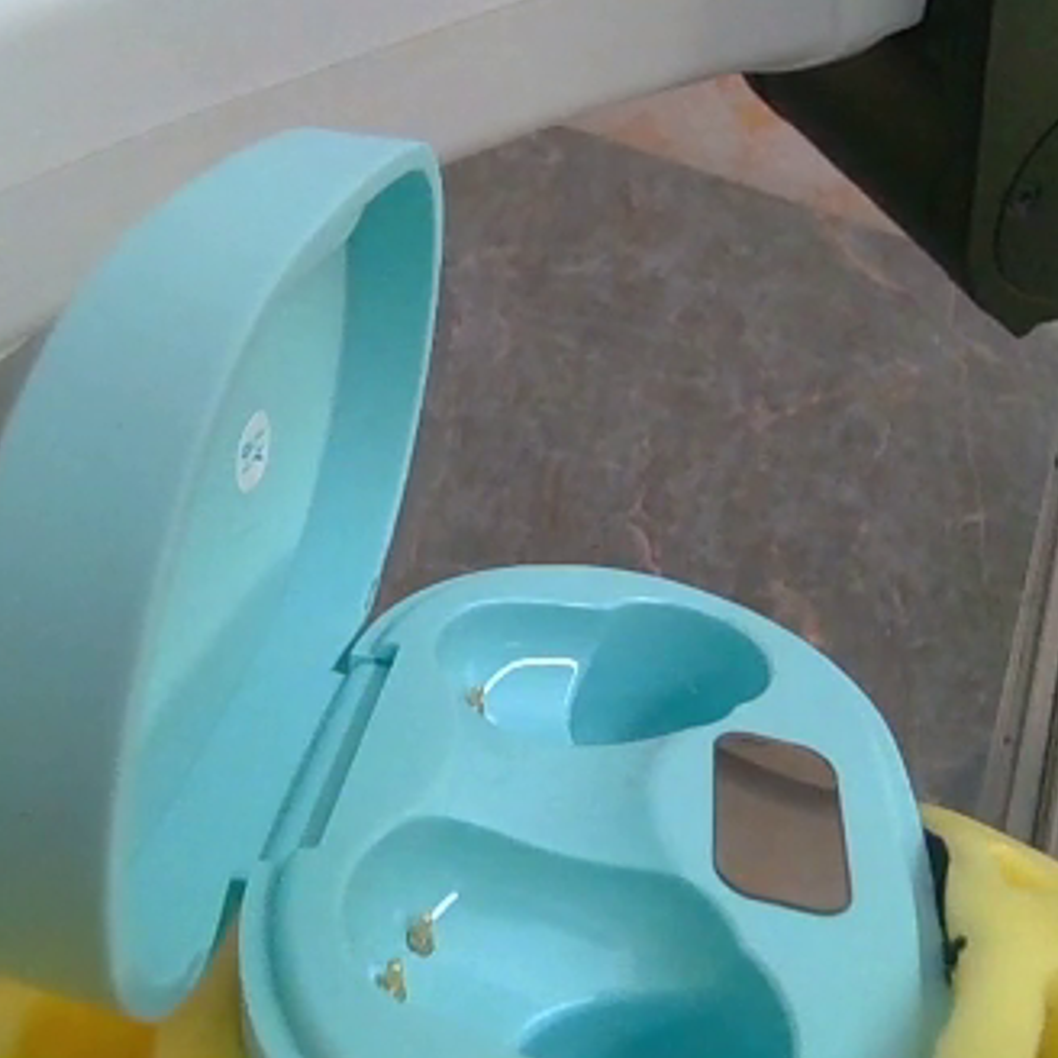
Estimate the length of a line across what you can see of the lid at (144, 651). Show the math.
True size ≈ 4.6 cm
Endpoints: (43, 986), (302, 134)
Size in pixels = √((302 − 43)² + (986 − 134)²) = 890 px
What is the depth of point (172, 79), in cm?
17.1
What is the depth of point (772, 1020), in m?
0.066
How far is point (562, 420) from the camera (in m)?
0.581
